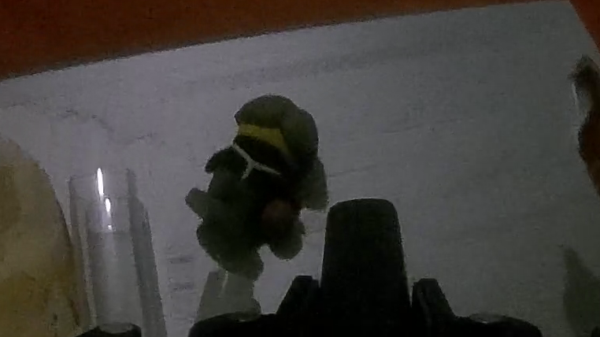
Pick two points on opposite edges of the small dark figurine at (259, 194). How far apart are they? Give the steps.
Actual span: about 7.2 cm
Opposite edges: (218, 263), (308, 114)
Span in the image = sqrt((308 - 218)^2 + (263 - 114)^2) = 174 px
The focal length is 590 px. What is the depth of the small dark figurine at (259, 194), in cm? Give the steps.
Distance = focal length * actual span / span in the image = 590 * 7.2 / 174 = 24.4 cm
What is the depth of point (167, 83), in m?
0.267
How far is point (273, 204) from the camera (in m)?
0.233
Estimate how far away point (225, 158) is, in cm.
23.1
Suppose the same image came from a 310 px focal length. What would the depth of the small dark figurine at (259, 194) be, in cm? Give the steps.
Distance = focal length * actual span / span in the image = 310 * 7.2 / 174 = 12.8 cm
